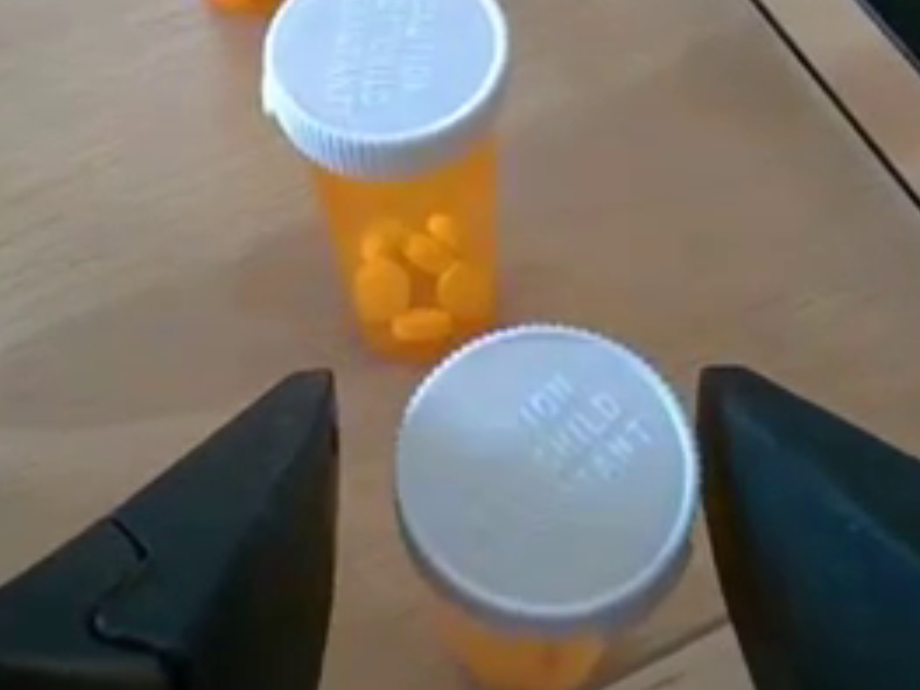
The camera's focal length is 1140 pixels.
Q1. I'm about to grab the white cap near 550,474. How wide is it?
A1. 2.5 centimeters

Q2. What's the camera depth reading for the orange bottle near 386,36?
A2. 12.7 centimeters

